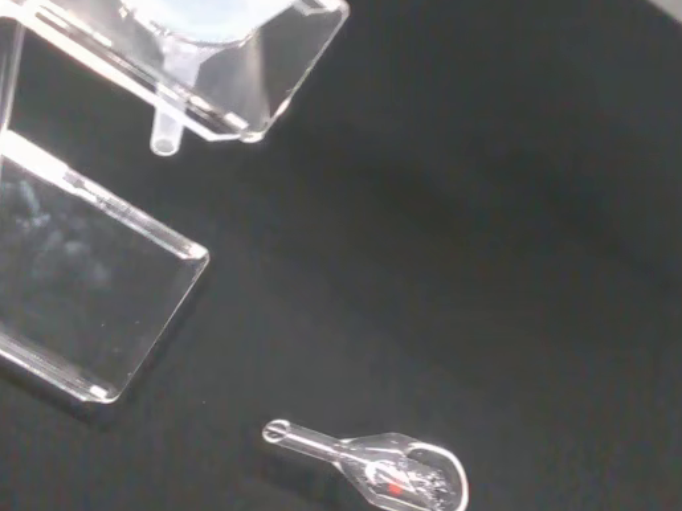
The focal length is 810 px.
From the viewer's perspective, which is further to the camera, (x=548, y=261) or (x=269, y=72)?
(x=548, y=261)

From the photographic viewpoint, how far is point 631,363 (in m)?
0.527

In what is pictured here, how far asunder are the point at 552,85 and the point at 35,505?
492mm

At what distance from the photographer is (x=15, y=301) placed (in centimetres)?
37.5

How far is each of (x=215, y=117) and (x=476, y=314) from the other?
0.969ft

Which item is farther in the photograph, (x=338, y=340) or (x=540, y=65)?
(x=540, y=65)

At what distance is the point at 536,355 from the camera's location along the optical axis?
495 millimetres

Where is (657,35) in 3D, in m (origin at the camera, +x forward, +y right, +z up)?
(0.766, 0.301, 0.211)

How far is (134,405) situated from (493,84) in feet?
1.237

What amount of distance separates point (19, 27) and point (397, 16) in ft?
1.208

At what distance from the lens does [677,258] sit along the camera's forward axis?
0.604 metres

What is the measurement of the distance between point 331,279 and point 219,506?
14.2 cm

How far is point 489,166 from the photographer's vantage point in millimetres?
565

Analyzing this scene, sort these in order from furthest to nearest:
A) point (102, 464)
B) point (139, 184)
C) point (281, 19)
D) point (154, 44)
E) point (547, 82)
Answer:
point (547, 82) → point (139, 184) → point (102, 464) → point (281, 19) → point (154, 44)

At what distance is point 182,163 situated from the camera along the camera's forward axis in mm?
454

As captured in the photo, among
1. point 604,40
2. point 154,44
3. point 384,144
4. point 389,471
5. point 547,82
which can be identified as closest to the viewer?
point 154,44

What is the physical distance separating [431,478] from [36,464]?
18.5cm

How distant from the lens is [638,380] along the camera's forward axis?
1.711 ft

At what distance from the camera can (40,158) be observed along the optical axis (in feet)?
1.363

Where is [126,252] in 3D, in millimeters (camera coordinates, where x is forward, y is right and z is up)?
(410, -107, 2)

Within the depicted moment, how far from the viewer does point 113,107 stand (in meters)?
0.453

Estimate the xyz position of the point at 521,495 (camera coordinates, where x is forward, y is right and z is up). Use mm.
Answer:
(439, 98, -131)

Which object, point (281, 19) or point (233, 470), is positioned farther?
point (233, 470)
